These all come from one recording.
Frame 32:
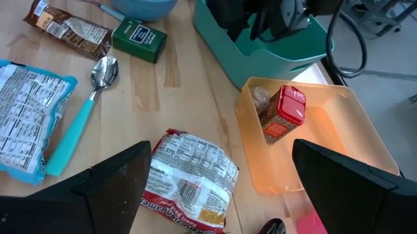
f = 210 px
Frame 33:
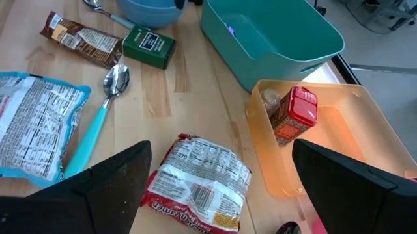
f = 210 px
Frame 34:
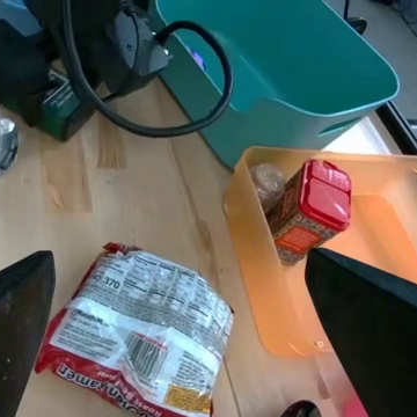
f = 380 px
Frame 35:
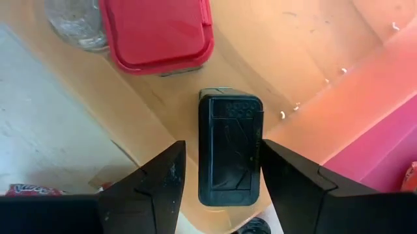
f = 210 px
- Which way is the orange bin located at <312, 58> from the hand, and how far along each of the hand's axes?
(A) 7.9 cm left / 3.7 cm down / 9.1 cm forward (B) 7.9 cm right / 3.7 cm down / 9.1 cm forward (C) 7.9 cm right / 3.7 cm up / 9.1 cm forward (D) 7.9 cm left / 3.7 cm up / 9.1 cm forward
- C
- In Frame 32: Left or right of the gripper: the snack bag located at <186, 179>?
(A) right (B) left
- B
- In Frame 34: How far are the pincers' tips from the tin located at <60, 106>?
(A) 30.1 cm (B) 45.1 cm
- A
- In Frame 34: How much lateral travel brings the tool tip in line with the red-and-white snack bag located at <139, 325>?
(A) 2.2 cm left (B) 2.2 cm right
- A
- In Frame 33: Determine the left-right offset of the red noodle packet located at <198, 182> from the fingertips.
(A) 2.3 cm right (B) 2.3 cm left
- B
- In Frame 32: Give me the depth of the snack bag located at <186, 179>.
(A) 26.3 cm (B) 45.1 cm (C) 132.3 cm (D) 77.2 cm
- A
